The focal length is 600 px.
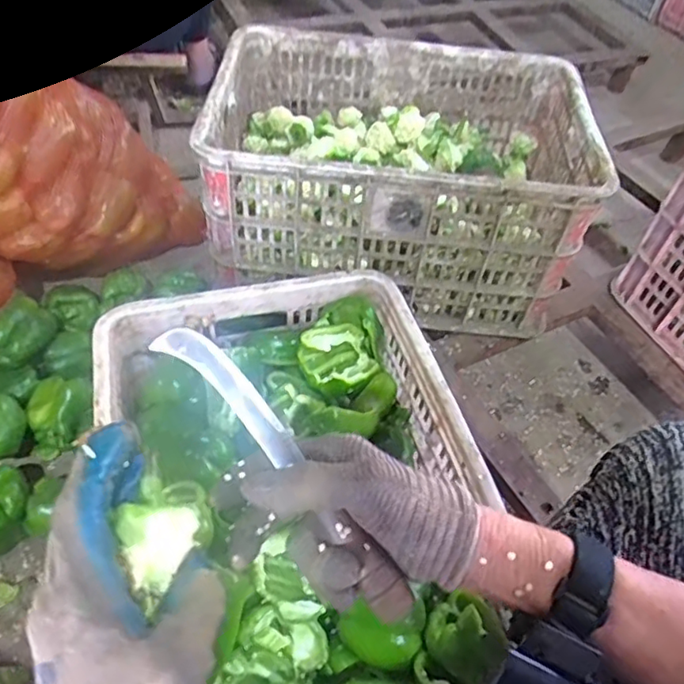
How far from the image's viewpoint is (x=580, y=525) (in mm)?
444

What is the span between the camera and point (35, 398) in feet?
2.726

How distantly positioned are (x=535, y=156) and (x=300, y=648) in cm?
80.8

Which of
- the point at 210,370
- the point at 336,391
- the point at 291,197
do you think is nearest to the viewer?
the point at 210,370

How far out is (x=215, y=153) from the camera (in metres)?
0.703

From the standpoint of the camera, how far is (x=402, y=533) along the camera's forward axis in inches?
12.11

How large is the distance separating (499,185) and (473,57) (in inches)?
12.33

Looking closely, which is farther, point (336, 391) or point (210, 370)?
point (336, 391)

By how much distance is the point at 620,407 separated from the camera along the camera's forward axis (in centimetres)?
99.3

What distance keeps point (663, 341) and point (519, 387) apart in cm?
22.6

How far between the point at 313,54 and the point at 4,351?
626mm

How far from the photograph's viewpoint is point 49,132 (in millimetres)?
810

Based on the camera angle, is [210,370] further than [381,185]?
No

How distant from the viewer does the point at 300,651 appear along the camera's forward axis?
0.538 m

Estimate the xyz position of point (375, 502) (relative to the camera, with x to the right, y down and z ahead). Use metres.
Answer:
(0.017, 0.081, 0.300)

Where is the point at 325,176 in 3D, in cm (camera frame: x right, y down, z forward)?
(-2.0, -19.9, 71.9)

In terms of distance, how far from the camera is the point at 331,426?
0.601m

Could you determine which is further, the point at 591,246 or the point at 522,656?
the point at 591,246

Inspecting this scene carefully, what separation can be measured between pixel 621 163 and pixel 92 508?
1.213 m

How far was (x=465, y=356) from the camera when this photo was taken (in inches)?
35.00

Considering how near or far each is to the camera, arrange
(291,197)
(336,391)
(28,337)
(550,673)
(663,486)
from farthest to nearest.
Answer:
(28,337) > (291,197) > (336,391) > (663,486) > (550,673)

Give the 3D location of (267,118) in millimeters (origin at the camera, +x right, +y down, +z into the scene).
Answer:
(-119, -361, 961)

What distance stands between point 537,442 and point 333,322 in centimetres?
40.5
